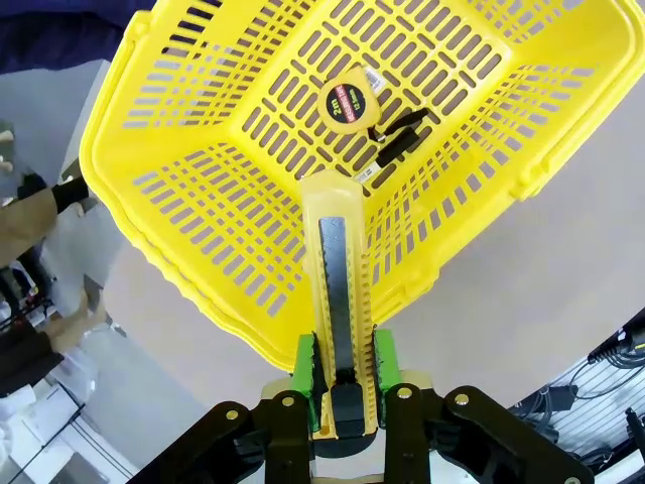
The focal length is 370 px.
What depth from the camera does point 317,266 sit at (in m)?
0.126

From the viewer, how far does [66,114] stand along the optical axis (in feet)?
5.088

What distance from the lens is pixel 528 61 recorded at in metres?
0.265

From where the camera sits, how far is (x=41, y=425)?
231.8cm

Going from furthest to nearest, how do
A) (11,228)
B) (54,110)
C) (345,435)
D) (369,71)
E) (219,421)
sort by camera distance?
(54,110), (11,228), (369,71), (345,435), (219,421)

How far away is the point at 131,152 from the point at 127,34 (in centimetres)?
11.4

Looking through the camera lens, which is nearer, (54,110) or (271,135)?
(271,135)

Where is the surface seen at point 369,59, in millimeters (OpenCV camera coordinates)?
(49, -187, 336)

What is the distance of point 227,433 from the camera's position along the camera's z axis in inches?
3.62

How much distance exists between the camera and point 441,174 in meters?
0.282

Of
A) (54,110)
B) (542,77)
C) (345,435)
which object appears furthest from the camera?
(54,110)

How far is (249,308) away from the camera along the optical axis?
27.7 centimetres

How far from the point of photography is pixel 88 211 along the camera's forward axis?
1702 millimetres

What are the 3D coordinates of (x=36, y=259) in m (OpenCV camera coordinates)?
(-2.035, 0.108, 2.047)

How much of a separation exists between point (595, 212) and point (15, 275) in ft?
9.891

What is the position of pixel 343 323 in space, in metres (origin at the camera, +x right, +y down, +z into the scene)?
(0.008, 0.029, 0.133)

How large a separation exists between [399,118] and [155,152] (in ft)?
0.785

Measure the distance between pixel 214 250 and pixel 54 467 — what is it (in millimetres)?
3852

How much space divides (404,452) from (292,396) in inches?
1.58

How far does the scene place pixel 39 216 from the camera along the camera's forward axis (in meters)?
1.331

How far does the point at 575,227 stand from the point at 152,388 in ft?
8.185

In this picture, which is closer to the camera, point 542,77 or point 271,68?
point 542,77
